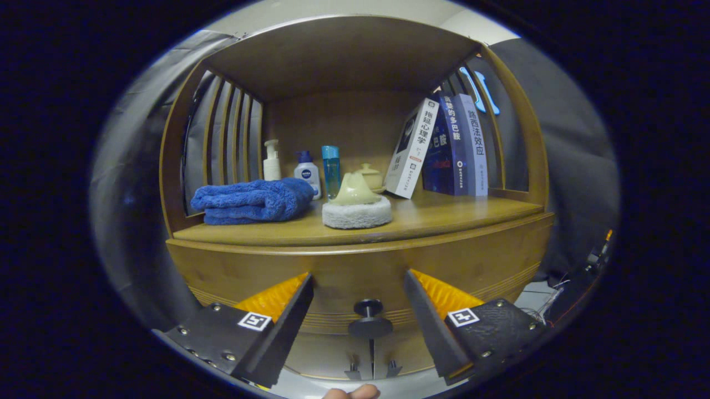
A string stretched from the blue-capped bottle located at 307,170 to the white pump bottle located at 271,162 would measure 10 cm.
The range from the camera to the dark round knob located at 370,320 is 11 cm.
The counter located at 444,216 lies at a distance from the folded blue towel located at 252,200 of about 22 cm.
The counter located at 444,216 appears at a camera distance of 18 cm.
The point at 360,184 lies at roughly 19 cm from the camera.
The point at 455,249 lies at roughly 14 cm from the camera.
The depth of the folded blue towel located at 252,200 is 19 cm.
Between the point at 436,205 and the white pump bottle located at 271,162, the nearer to the camera turns out to be the point at 436,205.
